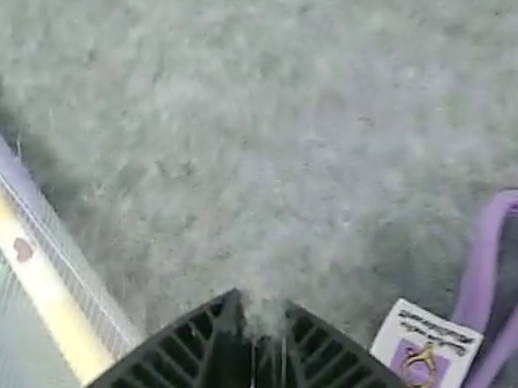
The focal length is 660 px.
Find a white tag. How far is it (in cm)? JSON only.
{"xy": [428, 350], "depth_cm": 21.1}
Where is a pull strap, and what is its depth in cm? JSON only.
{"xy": [506, 332], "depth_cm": 21.5}
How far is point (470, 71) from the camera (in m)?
0.255
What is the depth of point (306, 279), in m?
0.218
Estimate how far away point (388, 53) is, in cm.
25.6
